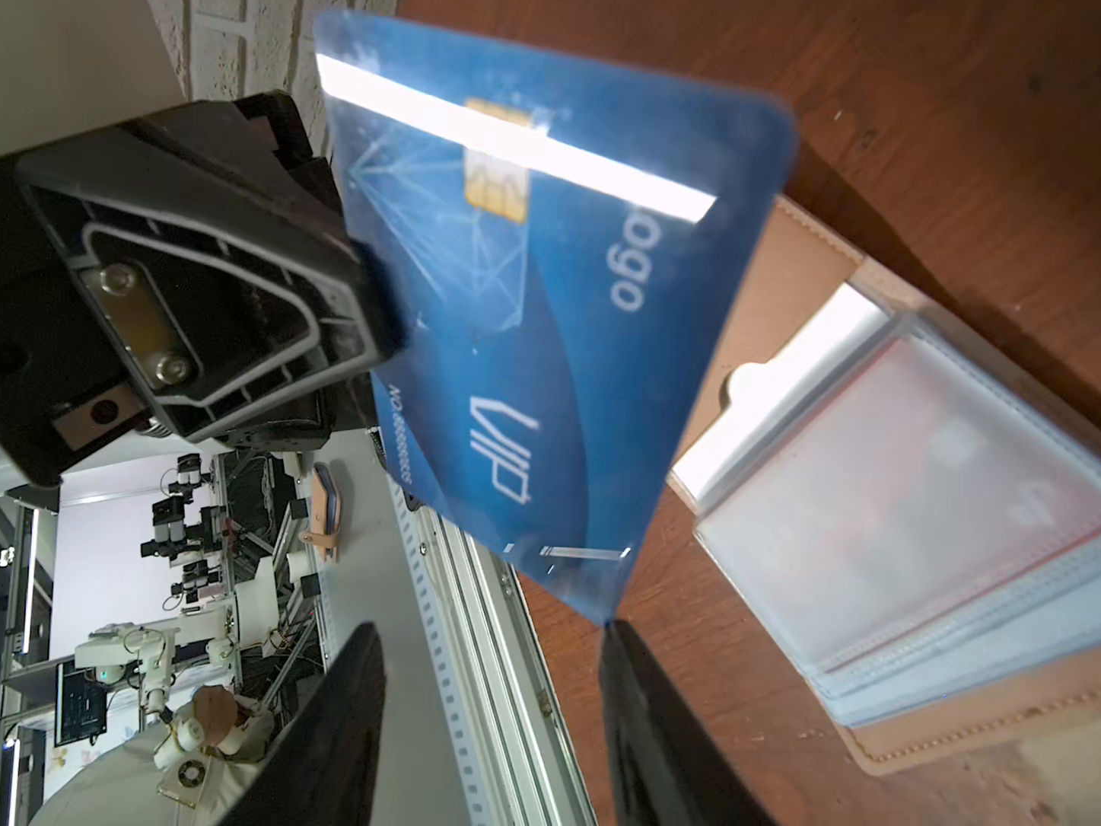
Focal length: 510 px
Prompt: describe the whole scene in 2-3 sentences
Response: A blue card marked VIP is held by a black gripper above a reddish-brown wooden surface. An open tan wallet with clear sleeves lies on the wood, and two dark fingers show at the bottom edge. Off to the left there's a grey surface with robot arms and other equipment in the background.

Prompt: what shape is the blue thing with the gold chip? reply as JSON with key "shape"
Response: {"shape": "rectangle with rounded corners"}

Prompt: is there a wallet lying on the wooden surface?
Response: Yes, an open tan one.

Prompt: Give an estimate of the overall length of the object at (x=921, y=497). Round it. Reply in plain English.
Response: Measured along its longest side, the object at (x=921, y=497) is about 4 inches.

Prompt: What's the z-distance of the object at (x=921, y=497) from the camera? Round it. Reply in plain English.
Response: The distance from the camera to the object at (x=921, y=497) is 5 inches.

